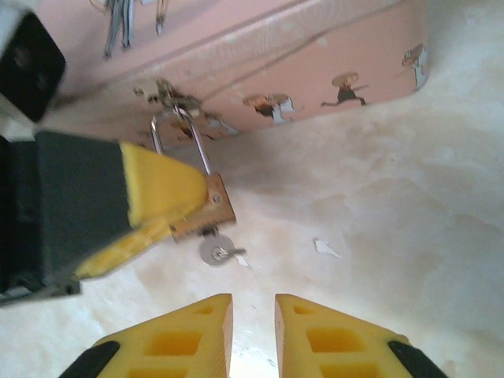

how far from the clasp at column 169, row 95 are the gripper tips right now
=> That's about 4.5 inches.
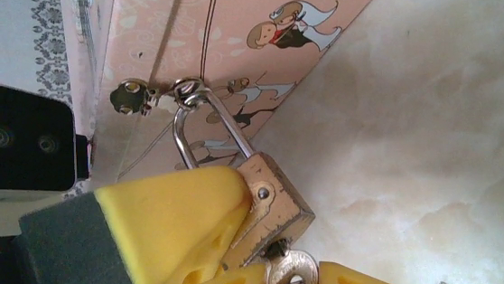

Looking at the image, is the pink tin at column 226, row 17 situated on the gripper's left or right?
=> Left for the pink tin at column 226, row 17.
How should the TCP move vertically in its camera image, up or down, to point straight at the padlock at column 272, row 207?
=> Camera frame says up.
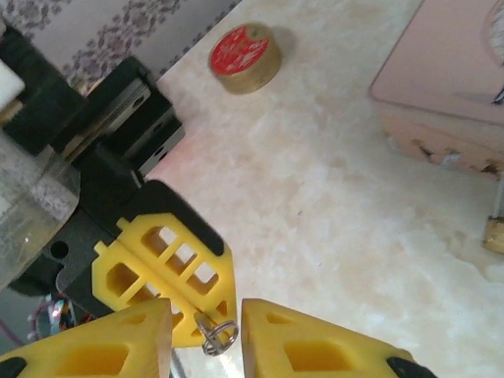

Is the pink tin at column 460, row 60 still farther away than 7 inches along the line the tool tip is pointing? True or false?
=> True
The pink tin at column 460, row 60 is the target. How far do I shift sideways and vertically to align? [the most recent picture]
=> Move the gripper 8.0 inches right and 0.8 inches up.
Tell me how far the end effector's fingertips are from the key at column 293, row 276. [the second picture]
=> 0.1 inches from the fingertips.
